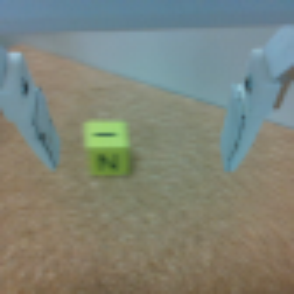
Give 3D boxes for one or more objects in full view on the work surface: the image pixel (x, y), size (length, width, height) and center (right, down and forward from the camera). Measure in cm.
- yellow-green letter cube: [106, 152], [3.8, 3.1, 3.5], [-3.5, 0.3, 32.6] cm

